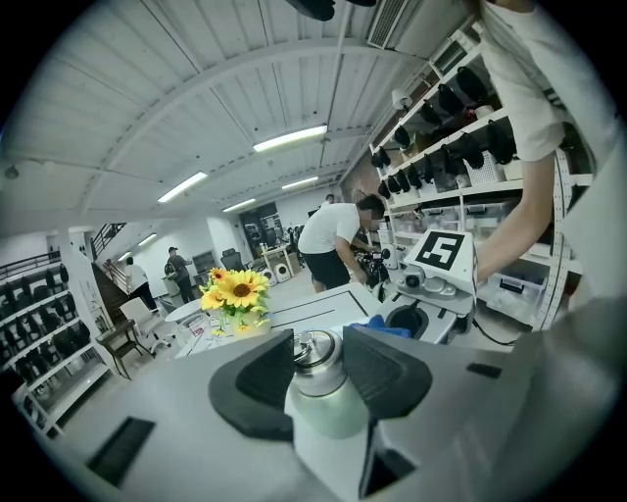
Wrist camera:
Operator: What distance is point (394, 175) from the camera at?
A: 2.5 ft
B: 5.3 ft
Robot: B
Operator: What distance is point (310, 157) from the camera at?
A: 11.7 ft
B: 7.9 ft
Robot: A
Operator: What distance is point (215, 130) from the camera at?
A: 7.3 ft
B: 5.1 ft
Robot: B
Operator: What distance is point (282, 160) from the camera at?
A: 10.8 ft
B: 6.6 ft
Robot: A
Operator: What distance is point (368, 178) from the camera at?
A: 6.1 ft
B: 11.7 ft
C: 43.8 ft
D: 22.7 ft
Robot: B
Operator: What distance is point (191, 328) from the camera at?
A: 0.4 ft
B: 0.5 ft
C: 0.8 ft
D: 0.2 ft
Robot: C
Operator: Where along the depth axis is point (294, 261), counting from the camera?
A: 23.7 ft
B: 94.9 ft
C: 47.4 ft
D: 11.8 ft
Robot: D
